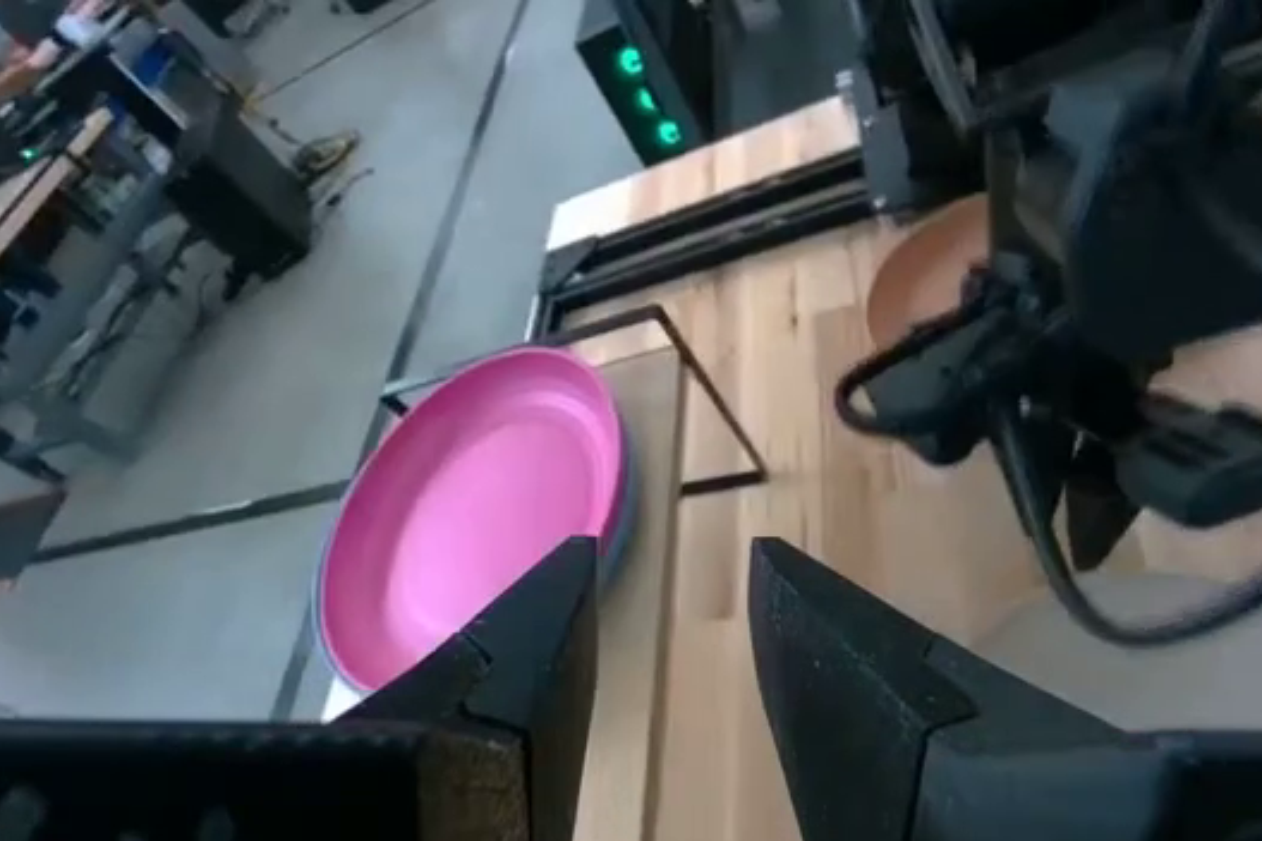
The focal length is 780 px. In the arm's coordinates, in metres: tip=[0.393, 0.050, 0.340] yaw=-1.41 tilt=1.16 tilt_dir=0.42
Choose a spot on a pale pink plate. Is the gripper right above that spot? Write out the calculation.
Pale pink plate: pixel (489, 480)
Where the gripper would land: below the picture
Gap right in the picture ≈ -0.186 m
Gap up in the picture ≈ 0.210 m
Picture right, in the arm's axes = (cos(yaw), sin(yaw)) = (cos(-1.41), sin(-1.41)) = (0.160, -0.987)
Picture up, in the arm's axes = (-sin(yaw), cos(yaw)) = (0.987, 0.160)
Move = gap right · picture right + gap up · picture up = -0.186 · (0.160, -0.987) + 0.210 · (0.987, 0.160) = (0.178, 0.217) m
New position = tip + move = (0.393, 0.050) + (0.178, 0.217) = (0.571, 0.267) m
Length of the move = √(0.178² + 0.217²) = 0.281 m
Lined up (within 0.02 m)? 0.281 ≥ 0.02, so no
